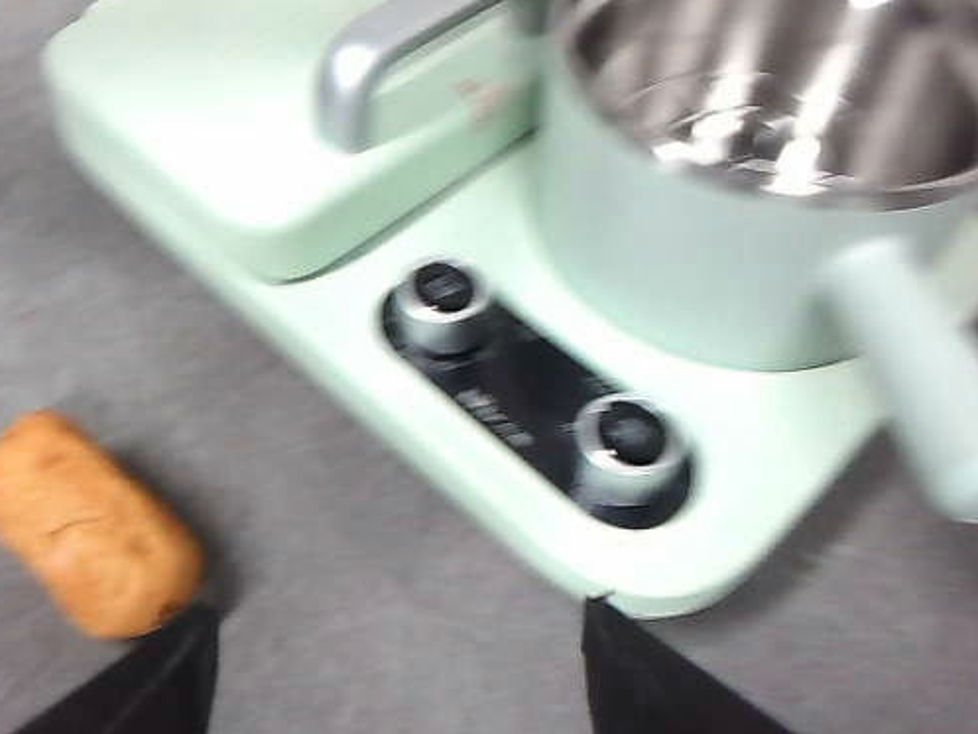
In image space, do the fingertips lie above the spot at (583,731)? yes
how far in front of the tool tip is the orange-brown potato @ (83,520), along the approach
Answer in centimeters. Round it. 16 centimeters
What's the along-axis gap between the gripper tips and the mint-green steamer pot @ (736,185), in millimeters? 167 millimeters
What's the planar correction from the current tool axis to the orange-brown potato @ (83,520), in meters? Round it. left by 0.11 meters and down by 0.07 meters
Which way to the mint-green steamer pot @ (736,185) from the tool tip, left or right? right
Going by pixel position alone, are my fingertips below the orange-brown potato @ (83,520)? yes
